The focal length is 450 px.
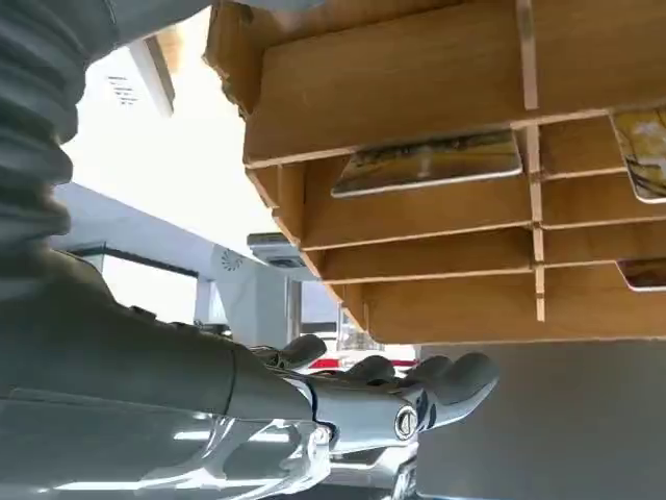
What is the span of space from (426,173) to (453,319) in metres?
0.136

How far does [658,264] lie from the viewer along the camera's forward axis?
0.555 feet

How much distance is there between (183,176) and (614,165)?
0.316 meters

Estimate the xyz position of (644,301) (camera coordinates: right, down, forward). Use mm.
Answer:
(160, 26, 215)

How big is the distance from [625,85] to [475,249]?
0.094m

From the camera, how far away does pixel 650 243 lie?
0.571 feet

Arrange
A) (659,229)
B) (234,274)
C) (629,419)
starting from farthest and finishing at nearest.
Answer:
(234,274) > (629,419) > (659,229)

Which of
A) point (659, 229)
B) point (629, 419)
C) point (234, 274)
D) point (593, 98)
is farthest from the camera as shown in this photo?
point (234, 274)

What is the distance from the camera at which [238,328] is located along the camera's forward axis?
5.198 feet

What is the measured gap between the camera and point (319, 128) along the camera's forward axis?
16.5 cm

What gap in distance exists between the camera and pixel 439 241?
21.1cm

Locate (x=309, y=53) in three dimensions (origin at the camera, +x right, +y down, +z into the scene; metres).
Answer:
(-0.009, -0.077, 0.179)

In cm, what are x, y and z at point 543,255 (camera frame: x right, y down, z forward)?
(9.3, 0.3, 19.0)

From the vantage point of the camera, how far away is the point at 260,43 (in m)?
0.186

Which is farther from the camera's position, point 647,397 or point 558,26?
point 647,397

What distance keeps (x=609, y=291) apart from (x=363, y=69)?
0.170m

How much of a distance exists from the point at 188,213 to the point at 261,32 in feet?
1.015

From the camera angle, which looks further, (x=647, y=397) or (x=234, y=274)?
(x=234, y=274)

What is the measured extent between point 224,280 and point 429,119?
1551mm

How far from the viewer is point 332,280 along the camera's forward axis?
226 millimetres

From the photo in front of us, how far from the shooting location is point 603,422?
0.981 feet

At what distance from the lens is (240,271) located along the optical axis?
5.323 ft

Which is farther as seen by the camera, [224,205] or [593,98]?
[224,205]
